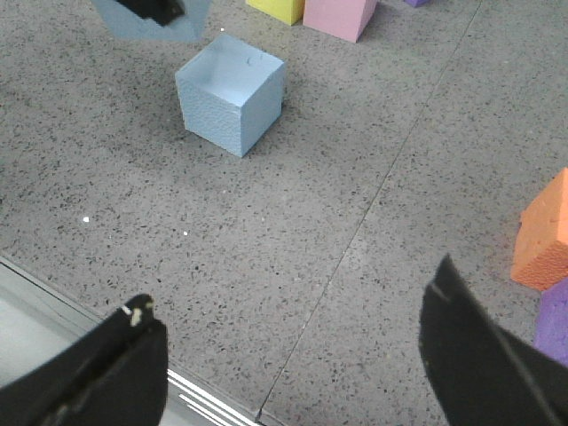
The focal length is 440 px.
Where along the depth axis is the spot at pixel (18, 151), counting from the camera? Give it in centimeters.
35.5
Who's closer to the camera, the spot at pixel (38, 272) or the spot at pixel (168, 98)?
spot at pixel (38, 272)
What depth does the camera see the spot at pixel (182, 328) at? Give it in centimeters.
28.5
